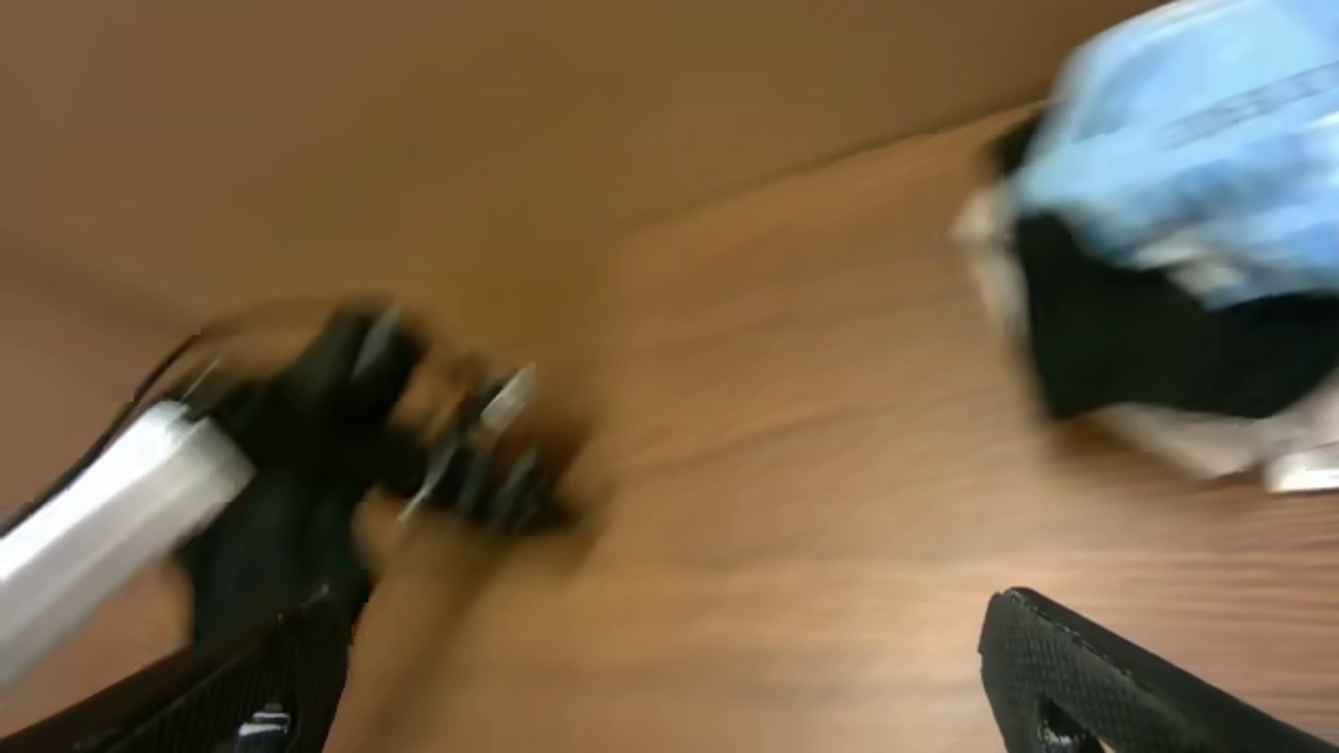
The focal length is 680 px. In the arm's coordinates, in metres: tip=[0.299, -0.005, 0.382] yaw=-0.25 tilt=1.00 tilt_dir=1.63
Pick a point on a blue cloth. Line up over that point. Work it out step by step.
Blue cloth: pixel (1183, 153)
Spot straight below the gripper: (947, 716)
Gap right in the picture ≈ 0.163 m
Gap up in the picture ≈ 0.227 m
Picture right, in the arm's axes = (cos(yaw), sin(yaw)) = (cos(-0.25), sin(-0.25)) = (0.969, -0.247)
Picture up, in the arm's axes = (-sin(yaw), cos(yaw)) = (0.247, 0.969)
Move = gap right × picture right + gap up × picture up = 0.163 × (0.969, -0.247) + 0.227 × (0.247, 0.969) = (0.214, 0.180) m
New position = tip + move = (0.299, -0.005) + (0.214, 0.180) = (0.513, 0.175) m
Length of the move = √(0.214² + 0.180²) = 0.280 m
Lined up before moving (within 0.02 m)? 0.280 ≥ 0.02, so no
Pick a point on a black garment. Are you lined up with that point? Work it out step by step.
Black garment: pixel (1132, 344)
Spot straight below the gripper: (947, 716)
Gap right in the picture ≈ 0.134 m
Gap up in the picture ≈ 0.171 m
Picture right, in the arm's axes = (cos(yaw), sin(yaw)) = (cos(-0.25), sin(-0.25)) = (0.969, -0.247)
Picture up, in the arm's axes = (-sin(yaw), cos(yaw)) = (0.247, 0.969)
Move = gap right × picture right + gap up × picture up = 0.134 × (0.969, -0.247) + 0.171 × (0.247, 0.969) = (0.172, 0.133) m
New position = tip + move = (0.299, -0.005) + (0.172, 0.133) = (0.471, 0.128) m
Length of the move = √(0.172² + 0.133²) = 0.217 m
Lined up (within 0.02 m)? 0.217 ≥ 0.02, so no
